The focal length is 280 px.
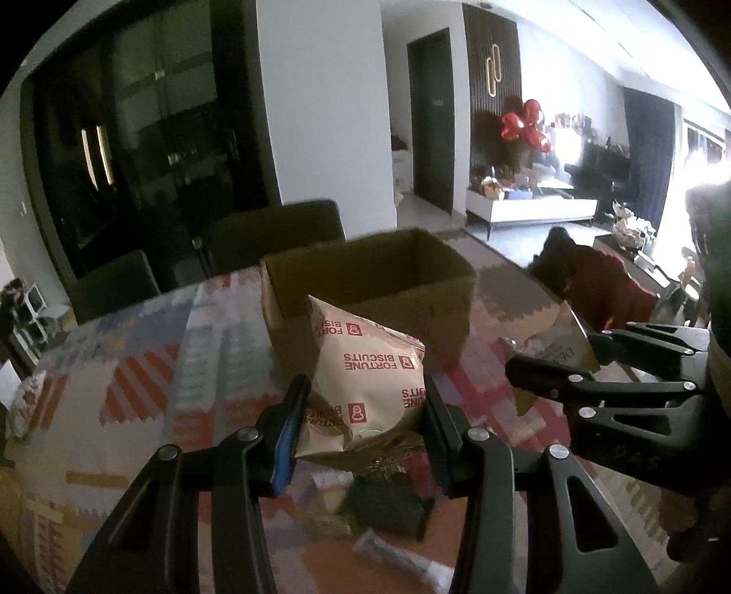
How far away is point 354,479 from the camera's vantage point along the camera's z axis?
262 mm

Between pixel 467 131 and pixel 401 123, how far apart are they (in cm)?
139.9

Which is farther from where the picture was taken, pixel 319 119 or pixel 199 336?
pixel 319 119

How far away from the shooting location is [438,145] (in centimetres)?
274.1

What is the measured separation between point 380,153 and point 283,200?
1.827 ft

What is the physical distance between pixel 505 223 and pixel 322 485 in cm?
262.2

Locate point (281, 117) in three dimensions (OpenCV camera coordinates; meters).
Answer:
(-0.376, -0.898, 1.038)

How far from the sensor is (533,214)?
226.0 cm

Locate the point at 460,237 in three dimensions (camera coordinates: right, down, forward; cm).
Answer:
(26.9, -20.1, 71.7)

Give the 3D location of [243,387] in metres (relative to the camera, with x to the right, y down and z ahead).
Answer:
(-0.177, 0.114, 0.381)

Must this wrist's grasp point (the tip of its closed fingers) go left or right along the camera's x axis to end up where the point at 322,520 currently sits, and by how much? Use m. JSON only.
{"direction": "left", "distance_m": 0.039}

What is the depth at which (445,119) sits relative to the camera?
240.6 centimetres

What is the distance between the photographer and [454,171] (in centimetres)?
249.9

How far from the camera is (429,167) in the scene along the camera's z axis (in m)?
3.06

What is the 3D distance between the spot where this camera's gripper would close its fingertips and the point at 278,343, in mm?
156

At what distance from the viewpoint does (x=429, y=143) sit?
9.493 feet

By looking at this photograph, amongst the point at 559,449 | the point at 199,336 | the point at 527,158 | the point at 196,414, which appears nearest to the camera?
the point at 559,449

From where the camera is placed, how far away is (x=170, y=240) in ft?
4.29

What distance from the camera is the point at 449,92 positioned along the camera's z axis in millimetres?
2115

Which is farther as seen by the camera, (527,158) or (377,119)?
(527,158)

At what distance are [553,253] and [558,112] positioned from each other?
9.617 ft

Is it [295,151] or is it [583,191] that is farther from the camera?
[583,191]

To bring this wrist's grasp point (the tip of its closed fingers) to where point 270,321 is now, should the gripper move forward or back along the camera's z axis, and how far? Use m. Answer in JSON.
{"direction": "forward", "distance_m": 0.130}

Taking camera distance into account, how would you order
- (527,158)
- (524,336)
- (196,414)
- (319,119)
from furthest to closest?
(527,158) > (319,119) > (524,336) > (196,414)

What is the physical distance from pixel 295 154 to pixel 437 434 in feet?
4.58

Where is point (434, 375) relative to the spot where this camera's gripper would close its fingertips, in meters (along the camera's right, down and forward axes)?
(0.102, 0.055, 0.246)

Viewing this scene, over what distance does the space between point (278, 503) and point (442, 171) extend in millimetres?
3284
